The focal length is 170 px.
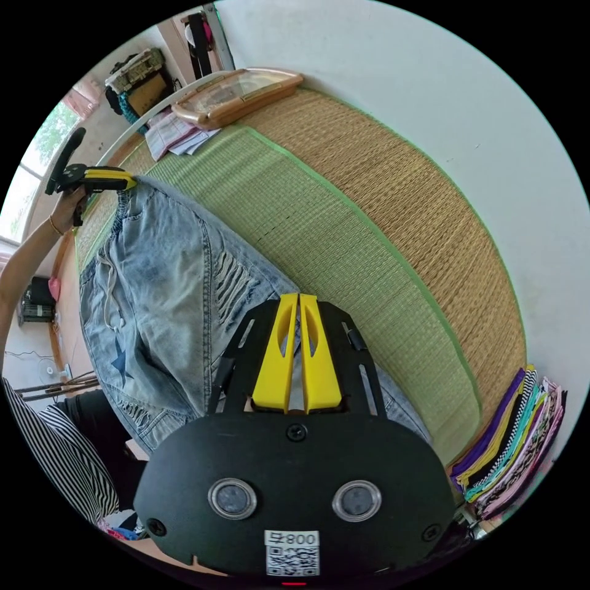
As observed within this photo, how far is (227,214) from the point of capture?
0.317 meters

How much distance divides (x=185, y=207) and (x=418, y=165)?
582 millimetres

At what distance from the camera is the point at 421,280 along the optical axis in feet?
0.943

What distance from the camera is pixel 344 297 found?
0.296 m

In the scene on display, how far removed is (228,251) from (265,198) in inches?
5.22

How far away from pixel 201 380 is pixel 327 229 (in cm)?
36.8

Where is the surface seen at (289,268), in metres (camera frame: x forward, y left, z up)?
(0.303, 0.016, 0.057)

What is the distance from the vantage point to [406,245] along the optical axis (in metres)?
0.294

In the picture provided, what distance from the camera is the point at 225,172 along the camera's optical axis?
0.324m

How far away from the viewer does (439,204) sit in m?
0.289

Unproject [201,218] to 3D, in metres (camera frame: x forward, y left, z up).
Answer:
(0.307, 0.203, 0.174)

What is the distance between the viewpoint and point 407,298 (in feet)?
0.947

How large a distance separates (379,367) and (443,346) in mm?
165

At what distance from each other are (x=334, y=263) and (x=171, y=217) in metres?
0.383

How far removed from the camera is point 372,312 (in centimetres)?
29.2

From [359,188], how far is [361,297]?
0.231 meters

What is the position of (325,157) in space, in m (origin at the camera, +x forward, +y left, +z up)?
(0.311, -0.063, 0.326)

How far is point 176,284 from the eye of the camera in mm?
294
